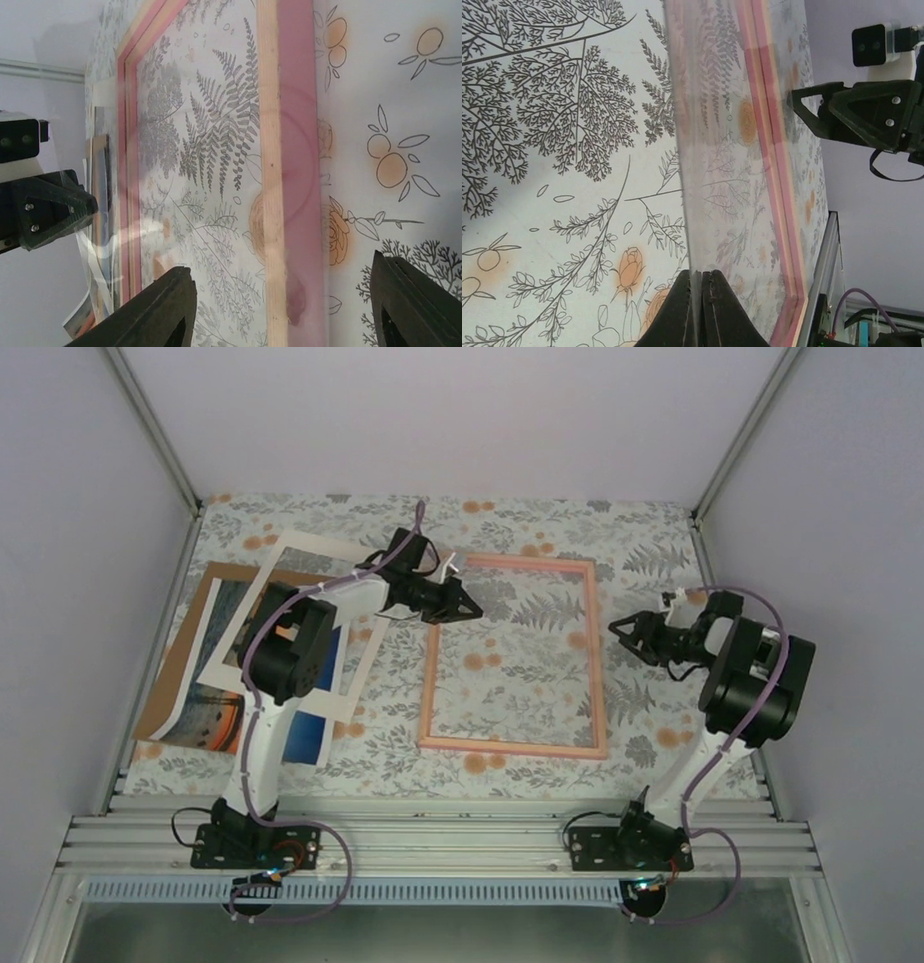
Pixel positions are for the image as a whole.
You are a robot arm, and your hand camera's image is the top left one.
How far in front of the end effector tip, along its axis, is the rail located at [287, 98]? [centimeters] Roughly 6.0cm.
